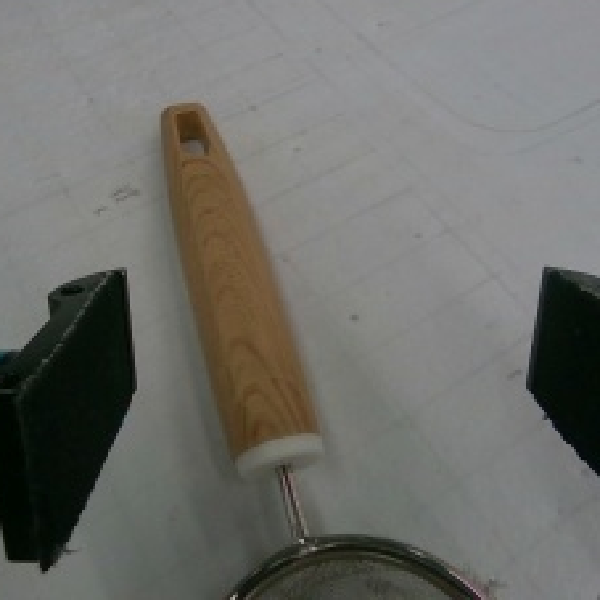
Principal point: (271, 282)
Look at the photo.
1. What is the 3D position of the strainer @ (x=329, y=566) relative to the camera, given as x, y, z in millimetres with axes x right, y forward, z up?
(12, 122, -61)
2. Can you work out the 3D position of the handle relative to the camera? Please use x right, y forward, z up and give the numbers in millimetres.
(-1, 127, -28)
